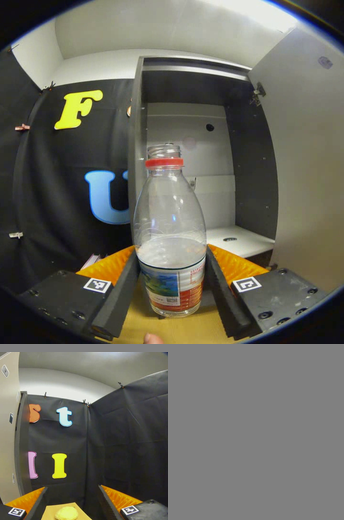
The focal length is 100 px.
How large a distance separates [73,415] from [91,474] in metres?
0.79

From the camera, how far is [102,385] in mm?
1887

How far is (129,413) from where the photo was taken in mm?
739

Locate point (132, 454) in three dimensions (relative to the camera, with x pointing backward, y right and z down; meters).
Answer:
(-0.658, 0.360, 0.143)

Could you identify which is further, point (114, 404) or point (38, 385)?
point (38, 385)

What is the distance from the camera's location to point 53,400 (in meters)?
1.06

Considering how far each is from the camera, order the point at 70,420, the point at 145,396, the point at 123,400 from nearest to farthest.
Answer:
1. the point at 145,396
2. the point at 123,400
3. the point at 70,420

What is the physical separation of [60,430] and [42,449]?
29.9 cm

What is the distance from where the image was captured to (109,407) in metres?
0.94

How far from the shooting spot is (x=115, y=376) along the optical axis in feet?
5.55

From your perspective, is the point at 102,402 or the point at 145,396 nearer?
the point at 145,396

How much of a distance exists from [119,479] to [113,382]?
2.18 meters

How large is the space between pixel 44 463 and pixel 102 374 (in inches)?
82.97

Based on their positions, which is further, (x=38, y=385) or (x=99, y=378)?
(x=99, y=378)

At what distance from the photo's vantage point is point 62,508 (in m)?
0.54

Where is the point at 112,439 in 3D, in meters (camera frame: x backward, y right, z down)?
(-0.853, 0.255, 0.028)

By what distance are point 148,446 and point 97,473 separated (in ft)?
1.87

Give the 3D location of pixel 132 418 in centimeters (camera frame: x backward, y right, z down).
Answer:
(-70.7, 38.7, -16.4)

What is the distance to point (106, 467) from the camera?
834 millimetres

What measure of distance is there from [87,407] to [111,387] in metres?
1.36

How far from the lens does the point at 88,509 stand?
0.86 m

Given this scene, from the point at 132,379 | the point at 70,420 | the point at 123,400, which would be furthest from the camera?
the point at 132,379

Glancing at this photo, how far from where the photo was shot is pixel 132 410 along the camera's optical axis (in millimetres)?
712
